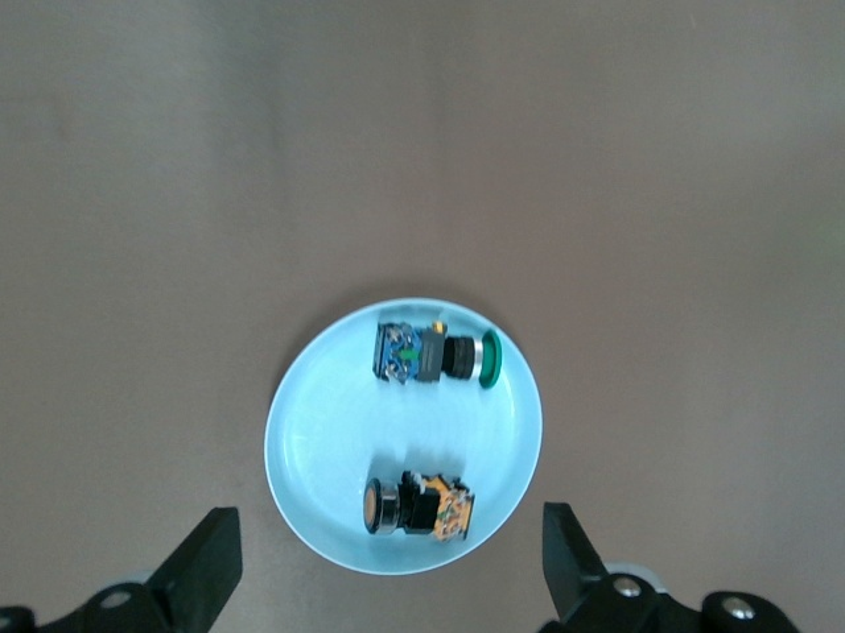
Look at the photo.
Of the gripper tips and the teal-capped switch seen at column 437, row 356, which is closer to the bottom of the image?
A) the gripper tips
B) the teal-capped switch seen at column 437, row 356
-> A
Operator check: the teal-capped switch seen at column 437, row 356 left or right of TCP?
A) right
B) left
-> A
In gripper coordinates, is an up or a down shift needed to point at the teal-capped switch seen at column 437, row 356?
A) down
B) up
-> B
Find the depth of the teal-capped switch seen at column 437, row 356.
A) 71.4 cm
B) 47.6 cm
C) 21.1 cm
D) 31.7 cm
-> D
